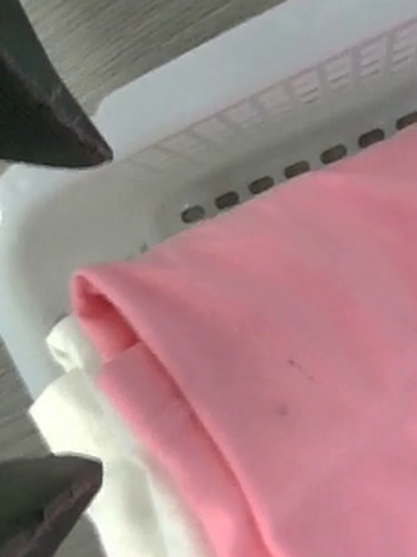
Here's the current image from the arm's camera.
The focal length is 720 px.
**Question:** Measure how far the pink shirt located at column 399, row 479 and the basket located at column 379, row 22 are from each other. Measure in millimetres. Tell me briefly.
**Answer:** Around 121 mm, point to point.

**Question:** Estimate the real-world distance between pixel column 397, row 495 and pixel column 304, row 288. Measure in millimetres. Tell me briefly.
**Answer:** My estimate is 61 mm.

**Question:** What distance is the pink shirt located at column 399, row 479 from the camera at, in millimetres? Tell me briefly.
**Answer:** Depth: 192 mm.

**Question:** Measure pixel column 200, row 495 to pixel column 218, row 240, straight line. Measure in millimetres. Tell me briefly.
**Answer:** I'd say 73 mm.

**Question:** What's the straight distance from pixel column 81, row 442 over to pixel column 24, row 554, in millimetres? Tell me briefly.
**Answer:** Just about 108 mm.

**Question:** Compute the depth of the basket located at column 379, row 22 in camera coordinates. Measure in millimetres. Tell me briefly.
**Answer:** The camera is 197 mm from the basket located at column 379, row 22.

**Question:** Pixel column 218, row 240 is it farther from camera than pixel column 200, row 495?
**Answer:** yep

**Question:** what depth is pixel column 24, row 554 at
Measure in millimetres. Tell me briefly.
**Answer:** It's 95 mm away.

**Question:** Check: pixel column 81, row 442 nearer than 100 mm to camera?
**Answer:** nope

